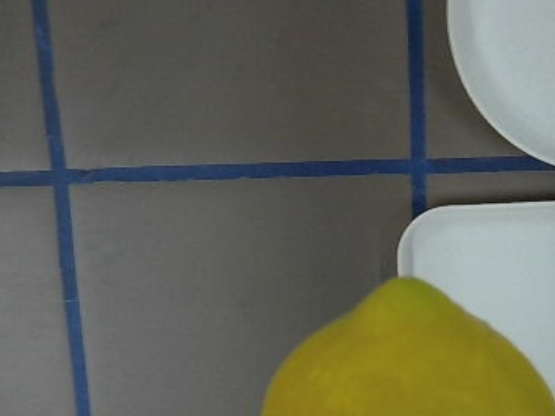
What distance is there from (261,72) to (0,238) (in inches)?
8.22

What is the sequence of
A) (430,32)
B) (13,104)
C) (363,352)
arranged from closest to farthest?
1. (363,352)
2. (430,32)
3. (13,104)

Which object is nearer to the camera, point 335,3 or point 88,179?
point 335,3

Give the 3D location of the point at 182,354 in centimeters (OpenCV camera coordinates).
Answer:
(-6.6, 10.2, 51.0)

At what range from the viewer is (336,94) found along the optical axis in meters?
0.47

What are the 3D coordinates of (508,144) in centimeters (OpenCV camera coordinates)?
(15.2, -4.2, 46.8)

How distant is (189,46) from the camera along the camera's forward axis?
0.48 meters

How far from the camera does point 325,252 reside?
490mm

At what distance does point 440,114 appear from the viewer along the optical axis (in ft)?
1.54

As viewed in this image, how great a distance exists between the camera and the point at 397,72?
46.8 centimetres

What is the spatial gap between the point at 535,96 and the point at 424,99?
71 millimetres

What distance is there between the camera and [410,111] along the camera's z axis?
1.545ft

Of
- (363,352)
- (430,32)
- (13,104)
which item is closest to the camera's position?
(363,352)

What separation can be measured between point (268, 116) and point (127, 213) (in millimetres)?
115

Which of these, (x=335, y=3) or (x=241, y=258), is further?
(x=241, y=258)

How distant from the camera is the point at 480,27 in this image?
45.2 centimetres

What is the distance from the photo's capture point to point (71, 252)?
1.659 ft

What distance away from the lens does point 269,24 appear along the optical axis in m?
0.47

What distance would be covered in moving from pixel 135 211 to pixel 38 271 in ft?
0.26

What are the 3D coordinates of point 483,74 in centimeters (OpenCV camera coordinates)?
(13.0, -8.5, 45.2)

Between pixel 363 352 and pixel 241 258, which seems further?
pixel 241 258

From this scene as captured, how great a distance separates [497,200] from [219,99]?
0.20 metres

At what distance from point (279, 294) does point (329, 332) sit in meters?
0.35
